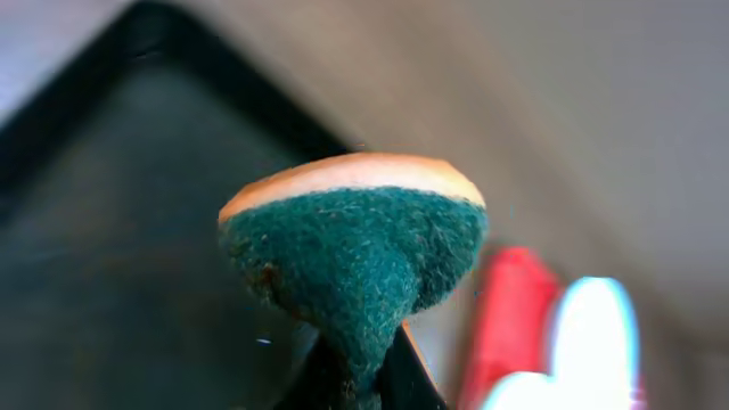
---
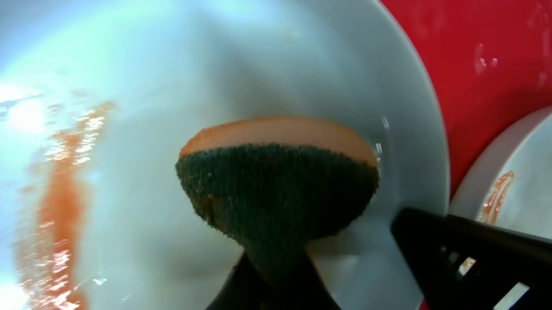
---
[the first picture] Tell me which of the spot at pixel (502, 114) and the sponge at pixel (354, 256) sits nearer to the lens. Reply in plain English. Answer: The sponge at pixel (354, 256) is closest.
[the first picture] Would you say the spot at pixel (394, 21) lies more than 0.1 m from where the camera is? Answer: Yes
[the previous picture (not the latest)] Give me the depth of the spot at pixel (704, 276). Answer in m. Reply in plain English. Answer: Roughly 0.671 m.
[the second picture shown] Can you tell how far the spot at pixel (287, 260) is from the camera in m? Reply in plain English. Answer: Roughly 0.073 m.
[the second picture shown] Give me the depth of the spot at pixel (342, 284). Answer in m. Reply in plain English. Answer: Somewhere near 0.125 m.
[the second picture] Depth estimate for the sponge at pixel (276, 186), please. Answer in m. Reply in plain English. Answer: Somewhere near 0.070 m.
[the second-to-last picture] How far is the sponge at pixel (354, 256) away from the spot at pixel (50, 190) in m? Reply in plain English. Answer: About 0.154 m apart.
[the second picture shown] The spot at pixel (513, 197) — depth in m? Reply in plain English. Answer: Maybe 0.165 m.
